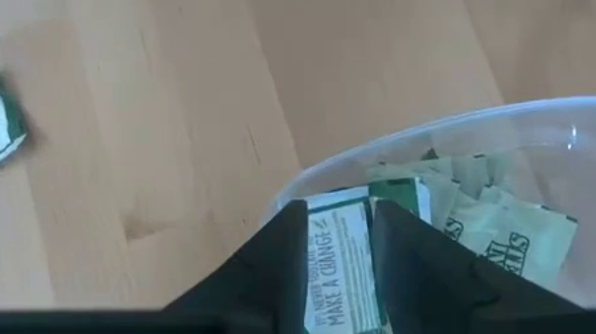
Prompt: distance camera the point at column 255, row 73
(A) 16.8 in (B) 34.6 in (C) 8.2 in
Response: C

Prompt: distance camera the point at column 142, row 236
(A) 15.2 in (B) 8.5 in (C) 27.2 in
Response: B

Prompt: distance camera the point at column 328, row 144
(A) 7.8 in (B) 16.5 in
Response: A

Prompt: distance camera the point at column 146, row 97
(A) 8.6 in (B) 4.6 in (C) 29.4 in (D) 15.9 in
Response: A

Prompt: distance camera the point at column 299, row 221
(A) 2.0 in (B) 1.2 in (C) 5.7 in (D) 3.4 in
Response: D

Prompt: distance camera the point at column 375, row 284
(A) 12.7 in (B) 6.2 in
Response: B

